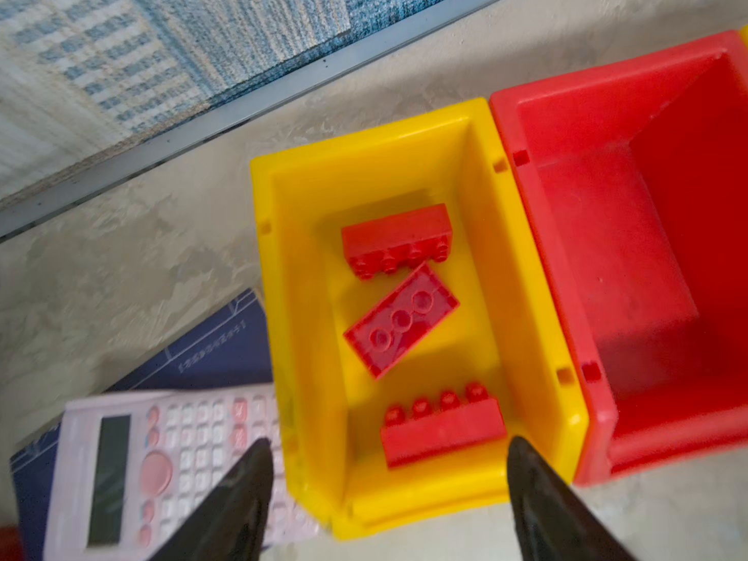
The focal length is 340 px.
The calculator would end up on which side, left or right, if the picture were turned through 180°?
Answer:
right
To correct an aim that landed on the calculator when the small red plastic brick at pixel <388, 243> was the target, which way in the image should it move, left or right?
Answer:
right
